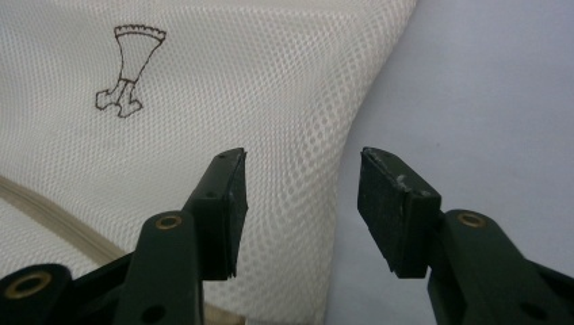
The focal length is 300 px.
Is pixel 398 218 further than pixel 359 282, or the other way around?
pixel 359 282

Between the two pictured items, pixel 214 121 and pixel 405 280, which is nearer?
pixel 405 280

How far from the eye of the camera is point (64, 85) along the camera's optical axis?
239mm

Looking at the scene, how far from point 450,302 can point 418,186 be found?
0.028m

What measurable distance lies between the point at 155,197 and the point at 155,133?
47mm

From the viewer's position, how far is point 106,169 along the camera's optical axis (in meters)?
0.206

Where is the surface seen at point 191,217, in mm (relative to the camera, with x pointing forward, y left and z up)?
(71, 23, -13)

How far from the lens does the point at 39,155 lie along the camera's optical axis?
220 mm

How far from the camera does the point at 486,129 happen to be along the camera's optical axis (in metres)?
0.157

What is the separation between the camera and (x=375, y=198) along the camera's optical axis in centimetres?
9.2

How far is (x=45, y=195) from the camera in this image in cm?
20.5

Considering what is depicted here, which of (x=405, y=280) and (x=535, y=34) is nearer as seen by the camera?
(x=405, y=280)

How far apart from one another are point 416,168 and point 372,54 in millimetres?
66

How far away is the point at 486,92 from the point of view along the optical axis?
0.164 meters

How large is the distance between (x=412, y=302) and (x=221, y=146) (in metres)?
0.136

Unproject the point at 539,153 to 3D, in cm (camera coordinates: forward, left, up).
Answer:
(14.7, -12.7, 0.4)

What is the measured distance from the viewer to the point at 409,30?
18.9cm

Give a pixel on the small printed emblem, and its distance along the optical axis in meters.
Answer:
(130, 67), 0.224 meters
